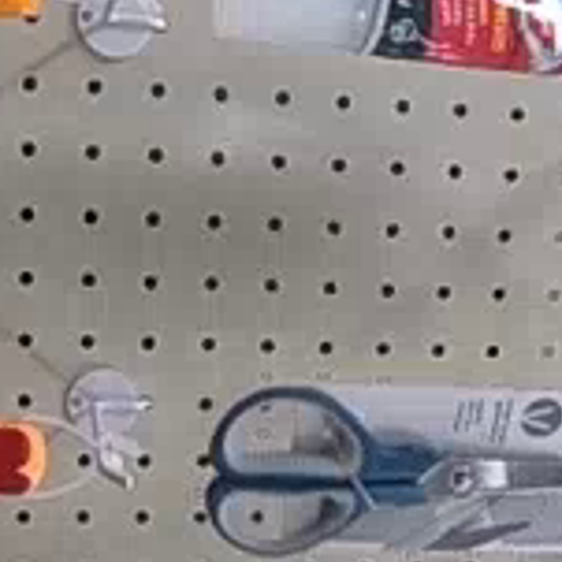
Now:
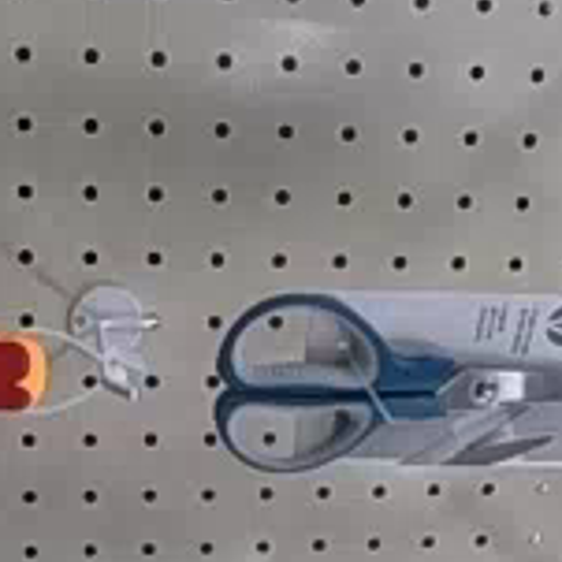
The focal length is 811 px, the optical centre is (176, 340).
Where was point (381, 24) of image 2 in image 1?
[364, 126]
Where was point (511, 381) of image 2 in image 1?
[488, 470]
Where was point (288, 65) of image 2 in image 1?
[277, 163]
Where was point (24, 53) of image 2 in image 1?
[29, 149]
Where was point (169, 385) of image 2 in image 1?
[160, 464]
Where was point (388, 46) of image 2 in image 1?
[372, 146]
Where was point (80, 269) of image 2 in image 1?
[77, 353]
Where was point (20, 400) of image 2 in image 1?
[20, 485]
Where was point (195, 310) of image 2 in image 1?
[187, 392]
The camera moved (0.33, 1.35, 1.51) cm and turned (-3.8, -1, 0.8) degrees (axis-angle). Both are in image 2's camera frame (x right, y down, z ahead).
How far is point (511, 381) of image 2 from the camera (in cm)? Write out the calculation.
Same point in image 1: (488, 470)
Lens distortion: small
Corrected for the turn = (488, 470) rotated by (3.8, 1, -0.8) degrees = (503, 412)
Shift in y = 412 - 381 = 31 px
Pixels from centre = 412 - 340 = 72 px
Depth = (focal length * move down - pixels from centre * move ahead) / shift = (811 * 1.35 - 72 * 1.51) / 31 = (1094.85 - 108.72) / 31 = 986.13 / 31 = 31.8 cm
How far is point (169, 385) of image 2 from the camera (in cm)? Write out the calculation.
Same point in image 1: (160, 464)
Lens distortion: small
Corrected for the turn = (160, 464) rotated by (3.8, 1, -0.8) degrees = (176, 410)
Shift in y = 410 - 385 = 25 px
Pixels from centre = 410 - 340 = 70 px
Depth = (focal length * move down - pixels from centre * move ahead) / shift = (811 * 1.35 - 70 * 1.51) / 25 = (1094.85 - 105.7) / 25 = 989.15 / 25 = 39.6 cm
